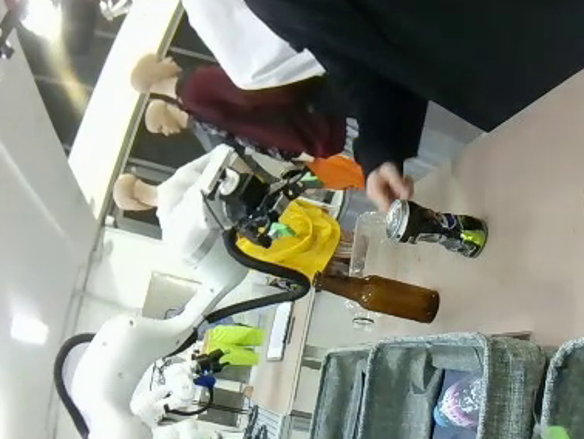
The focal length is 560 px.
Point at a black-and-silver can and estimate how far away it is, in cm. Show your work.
Location: (411, 223)
Endpoints: (386, 217), (486, 239)
Span in the image = sqrt((486 - 386)**2 + (239 - 217)**2) = 102 px
Real span ~ 13.8 cm
Distance from the camera = focal length * real span / span in the image = 560 * 13.8 / 102 = 75.8 cm
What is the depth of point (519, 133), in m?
0.727
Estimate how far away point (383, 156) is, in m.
0.907
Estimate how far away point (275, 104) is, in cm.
204.1
